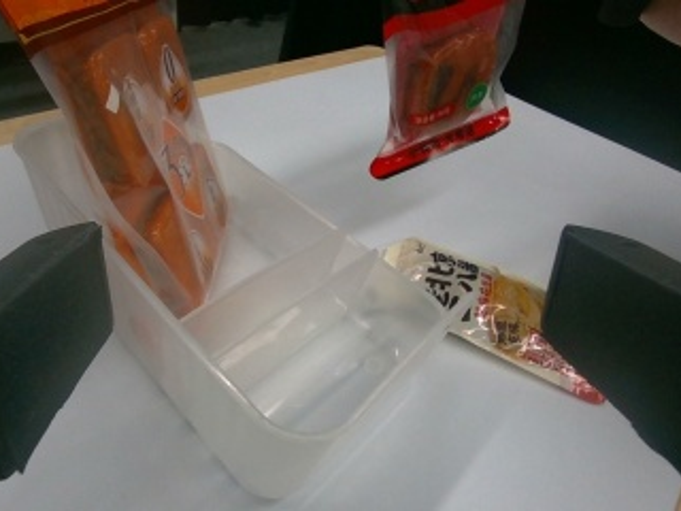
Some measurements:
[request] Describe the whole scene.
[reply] A translucent plastic bin with a divider sits on a white surface, with an orange packet in one section and the other section empty. A red-edged packet is at the top and a cream and gold packet with dark lettering lies beside the bin. Dark gripper fingers come in from the left and right, and the background is mostly dark.
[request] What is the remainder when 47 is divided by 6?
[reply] The remainder is 5.
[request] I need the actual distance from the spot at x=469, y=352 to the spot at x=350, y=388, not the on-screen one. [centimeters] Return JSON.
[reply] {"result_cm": 9.1}
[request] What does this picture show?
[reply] A robot gripper's view of a translucent divided bin and several packaged snacks at a white work surface.
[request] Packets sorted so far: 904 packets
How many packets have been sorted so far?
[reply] 904 packets
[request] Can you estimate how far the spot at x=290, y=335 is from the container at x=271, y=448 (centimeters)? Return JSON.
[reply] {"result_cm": 9.8}
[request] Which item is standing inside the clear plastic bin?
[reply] An orange snack packet
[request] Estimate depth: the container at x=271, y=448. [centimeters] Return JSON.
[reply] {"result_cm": 16.0}
